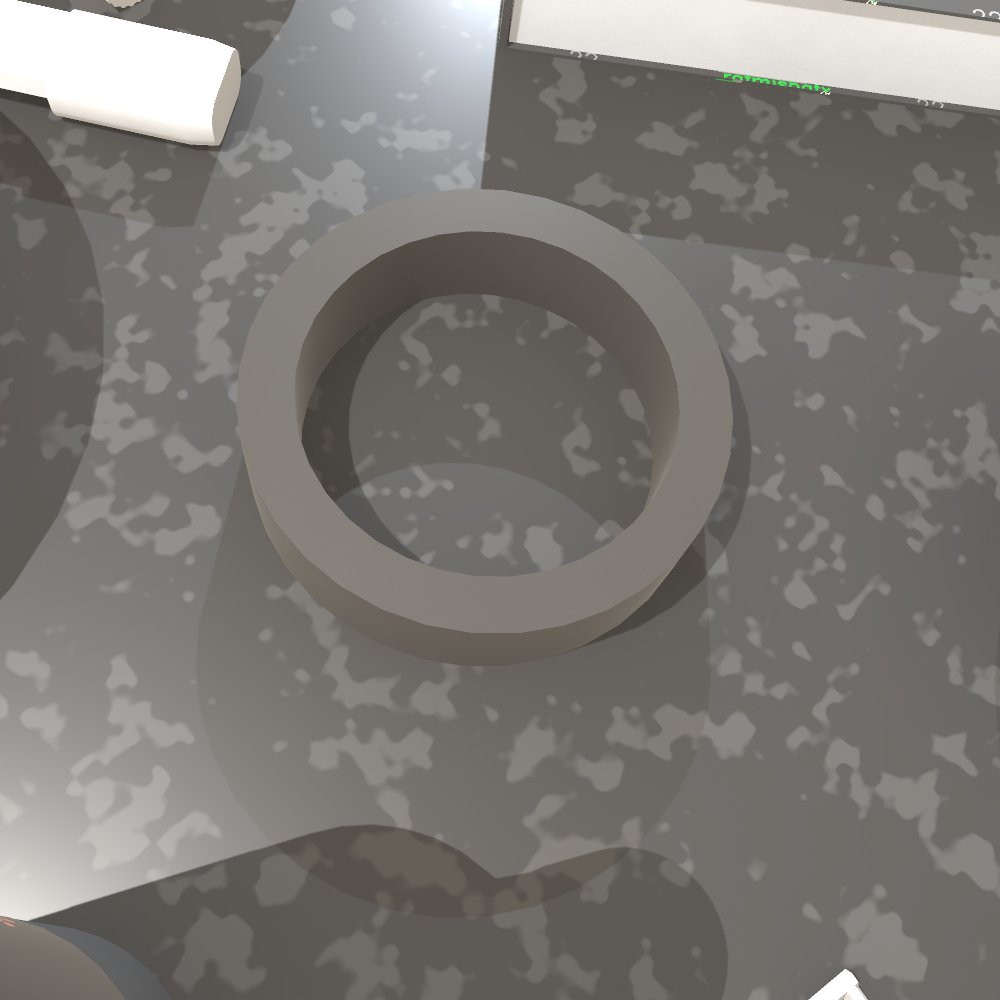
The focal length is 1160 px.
(1) Depth to the plug at pixel (120,72), please. Report lengths in centimeters. Leave out the unit.
Solution: 25.9
(2) I'm trying to tell which is farther from the camera, the spot at pixel (249,445) or the spot at pixel (102,226).
Solution: spot at pixel (102,226)
(3) the depth at the spot at pixel (938,274) in centimeters? Leave out the unit.
Solution: 27.9
(4) How far back from the lens is the spot at pixel (693,67) in centimeters? Leave out the unit.
Solution: 29.5
(5) Checking: how far is the spot at pixel (661,341) from my camera right now in centimeters? Leave out the unit.
Solution: 23.6
(6) What's the camera's distance to the spot at pixel (859,418) in centimeters? Leave out the unit.
Solution: 26.2
(7) I want to know how far the spot at pixel (670,349) is from the camera. Report lengths in centimeters. Leave out the unit.
Solution: 23.5
(8) What is the direct line distance between the spot at pixel (693,67) and the plug at pixel (120,72) in centimeters? Leave out the unit.
Solution: 14.0
